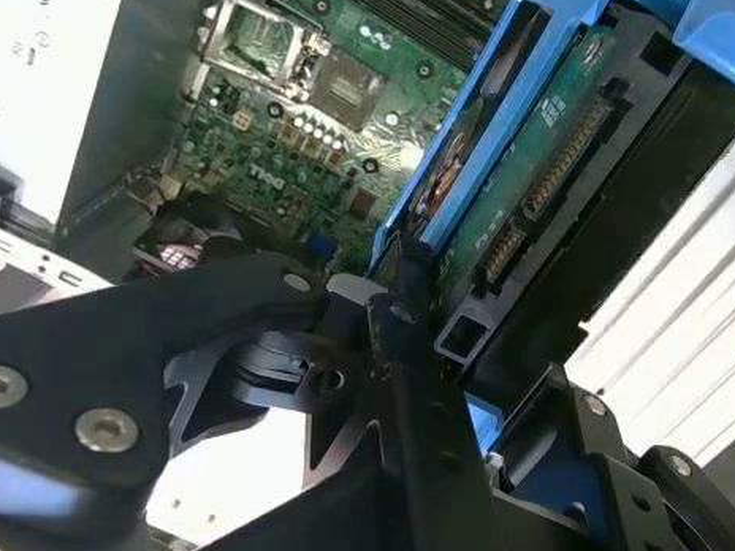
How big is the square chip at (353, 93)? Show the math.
Real size ≈ 4.2 cm
Edge pixels: (318, 73), (374, 106)
Size in the image = sqrt((374 - 318)^2 + (106 - 73)^2) = 65 px
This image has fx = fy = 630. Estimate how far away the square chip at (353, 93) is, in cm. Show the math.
Depth = focal length * real size / size in the image = 630 * 4.2 / 65 = 40.7 cm
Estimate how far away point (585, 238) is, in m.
0.122
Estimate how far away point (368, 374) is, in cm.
11.0
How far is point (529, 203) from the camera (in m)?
0.121
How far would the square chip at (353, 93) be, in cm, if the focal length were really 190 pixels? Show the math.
Depth = focal length * real size / size in the image = 190 * 4.2 / 65 = 12.3 cm
